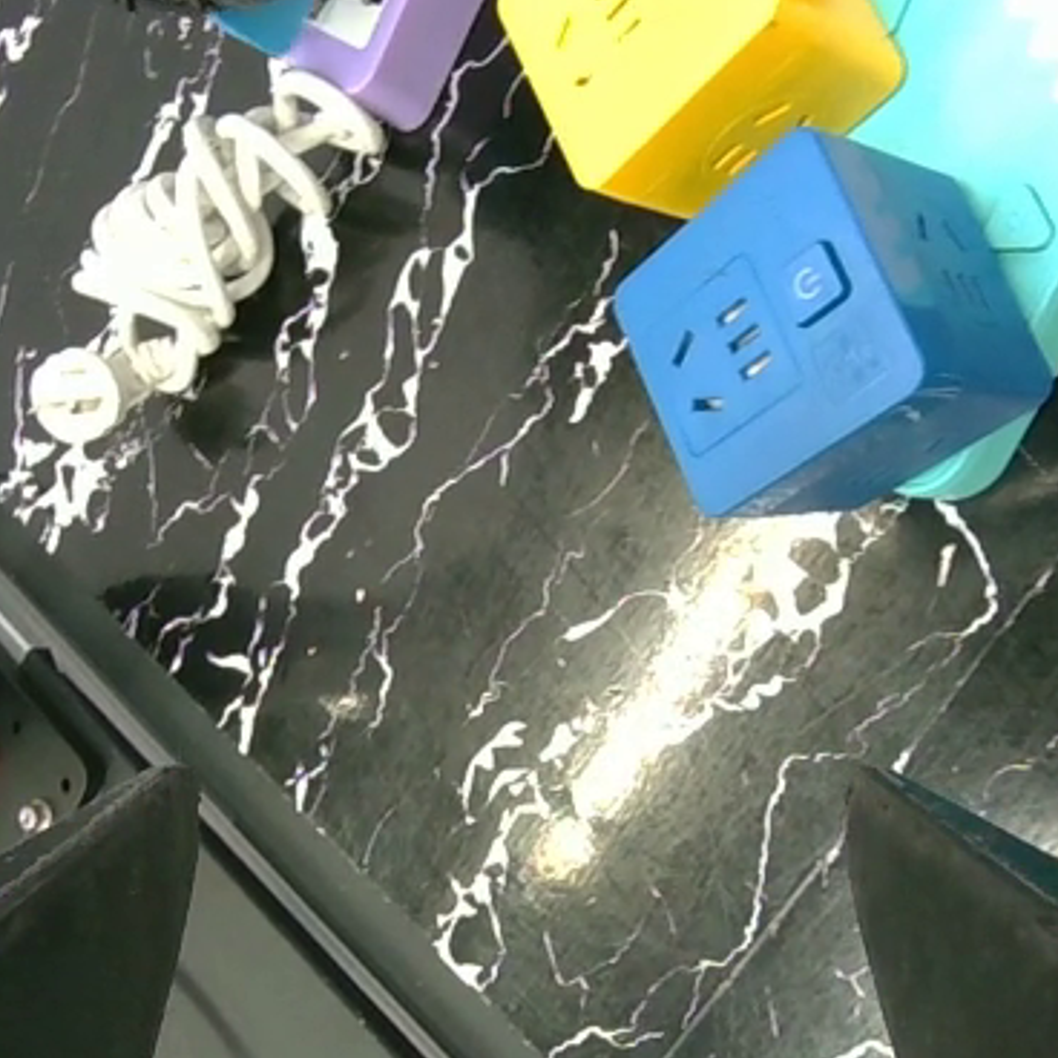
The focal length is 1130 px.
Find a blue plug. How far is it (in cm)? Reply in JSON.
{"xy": [829, 337], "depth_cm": 21.4}
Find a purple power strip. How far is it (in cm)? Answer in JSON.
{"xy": [383, 41], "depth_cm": 35.1}
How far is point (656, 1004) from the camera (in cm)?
34.4
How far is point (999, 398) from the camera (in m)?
0.225
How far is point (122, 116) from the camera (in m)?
0.457
